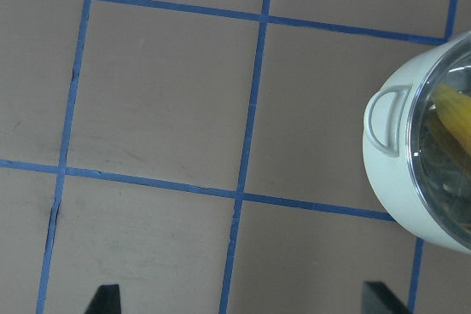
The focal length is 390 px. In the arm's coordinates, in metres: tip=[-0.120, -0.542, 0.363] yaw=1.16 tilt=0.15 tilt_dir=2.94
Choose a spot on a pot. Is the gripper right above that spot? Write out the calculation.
Pot: at (421, 166)
Spot straight below the gripper: (225, 205)
Offset right in the picture ≈ 0.192 m
Offset up in the picture ≈ 0.049 m
Picture right, in the arm's axes = (cos(yaw), sin(yaw)) = (cos(1.16), sin(1.16)) = (0.399, 0.917)
Picture up, in the arm's axes = (-sin(yaw), cos(yaw)) = (-0.917, 0.399)
Move = offset right · picture right + offset up · picture up = 0.192 · (0.399, 0.917) + 0.049 · (-0.917, 0.399) = (0.032, 0.196) m
Goal = tip + move = (-0.120, -0.542) + (0.032, 0.196) = (-0.088, -0.346) m
Length of the move = √(0.032² + 0.196²) = 0.199 m
Lined up (within 0.02 m)? 0.199 ≥ 0.02, so no
